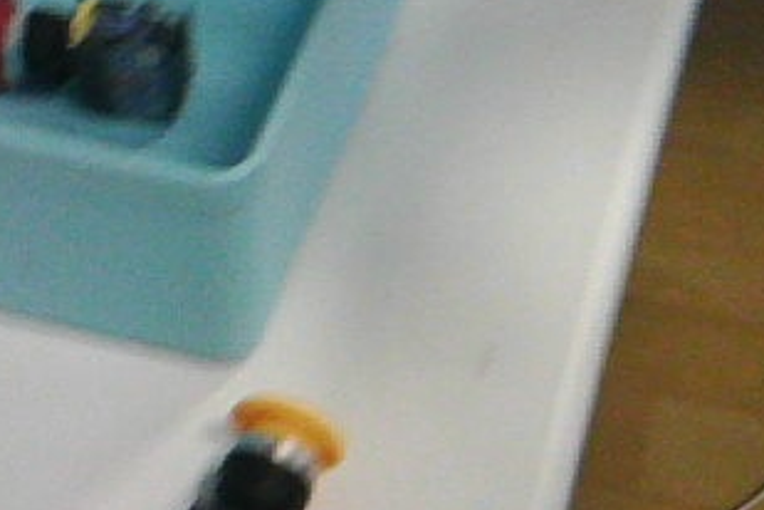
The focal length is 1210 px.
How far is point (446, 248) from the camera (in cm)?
43.9
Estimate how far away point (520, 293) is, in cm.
42.8
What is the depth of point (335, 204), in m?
0.45
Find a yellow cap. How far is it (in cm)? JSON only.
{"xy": [268, 414], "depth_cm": 36.2}
